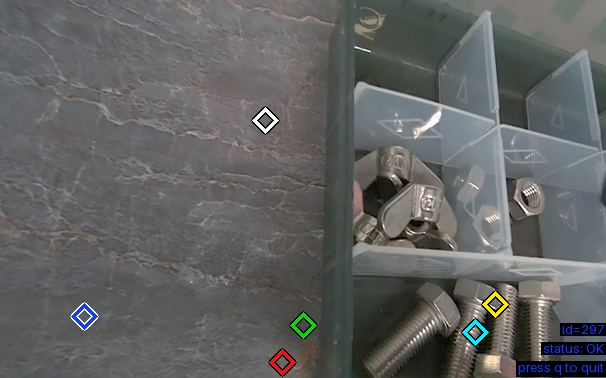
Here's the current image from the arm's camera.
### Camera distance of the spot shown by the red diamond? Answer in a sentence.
It's roughly 7.5 inches from the lens.

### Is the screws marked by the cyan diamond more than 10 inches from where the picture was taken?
no

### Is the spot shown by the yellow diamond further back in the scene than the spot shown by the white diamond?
no

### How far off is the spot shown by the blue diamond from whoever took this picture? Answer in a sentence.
I'd estimate 7.3 inches.

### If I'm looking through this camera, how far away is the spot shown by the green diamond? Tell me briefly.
7.8 inches or so.

